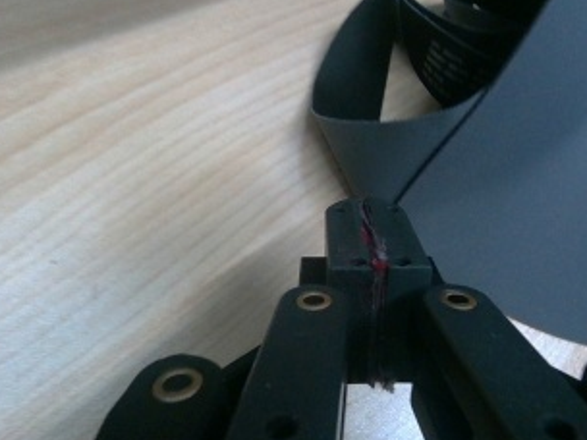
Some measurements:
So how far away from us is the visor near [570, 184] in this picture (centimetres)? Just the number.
16.5
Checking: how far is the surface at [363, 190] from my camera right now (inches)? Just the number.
5.2
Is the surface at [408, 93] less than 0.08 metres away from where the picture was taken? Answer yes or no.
no
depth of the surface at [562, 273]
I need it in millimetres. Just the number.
146
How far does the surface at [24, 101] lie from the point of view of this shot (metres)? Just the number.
0.145
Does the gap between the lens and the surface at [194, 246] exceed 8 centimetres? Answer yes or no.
yes
